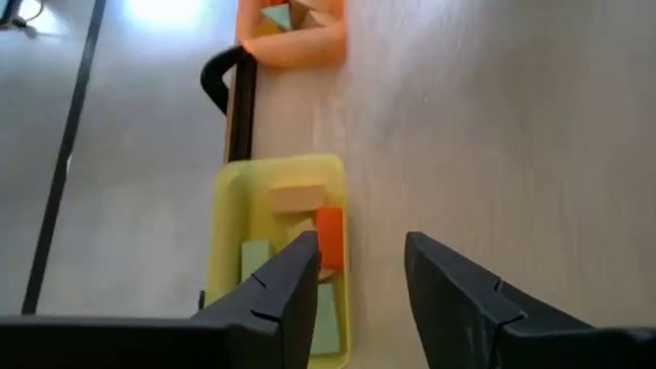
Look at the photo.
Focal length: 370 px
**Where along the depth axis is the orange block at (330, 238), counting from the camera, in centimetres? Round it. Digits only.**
35

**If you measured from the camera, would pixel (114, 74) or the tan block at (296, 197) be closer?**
tan block at (296, 197)

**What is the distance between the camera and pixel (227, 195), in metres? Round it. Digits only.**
0.35

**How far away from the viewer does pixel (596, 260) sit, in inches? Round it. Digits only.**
13

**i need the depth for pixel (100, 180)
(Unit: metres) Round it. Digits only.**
1.55

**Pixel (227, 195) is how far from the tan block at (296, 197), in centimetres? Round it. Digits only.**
7

